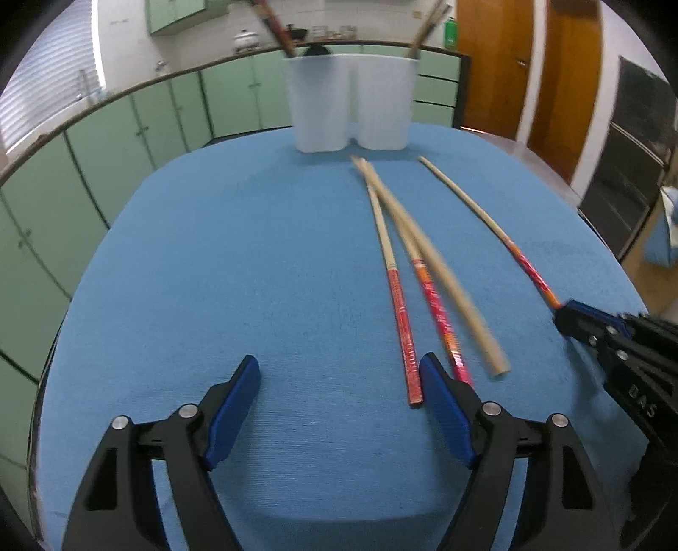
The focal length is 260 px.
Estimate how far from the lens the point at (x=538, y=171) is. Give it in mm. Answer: Approximately 1546 mm.
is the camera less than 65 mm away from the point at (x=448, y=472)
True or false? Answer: false
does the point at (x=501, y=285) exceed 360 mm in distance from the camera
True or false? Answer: false
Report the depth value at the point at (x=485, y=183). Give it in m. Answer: Roughly 0.243 m from the viewpoint.
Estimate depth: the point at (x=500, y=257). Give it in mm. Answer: Estimated at 168 mm.
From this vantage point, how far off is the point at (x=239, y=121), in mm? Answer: The depth is 1771 mm.
